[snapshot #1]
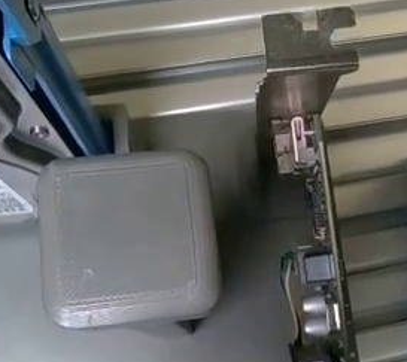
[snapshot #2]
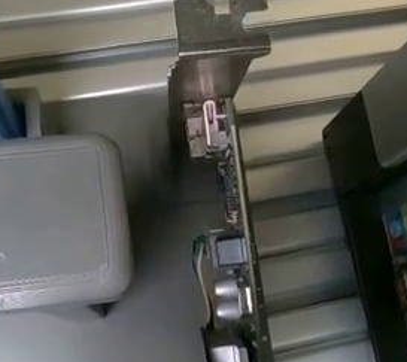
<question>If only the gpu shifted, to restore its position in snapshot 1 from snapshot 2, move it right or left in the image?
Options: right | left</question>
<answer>right</answer>
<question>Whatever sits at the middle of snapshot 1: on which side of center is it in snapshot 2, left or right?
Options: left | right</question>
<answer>left</answer>
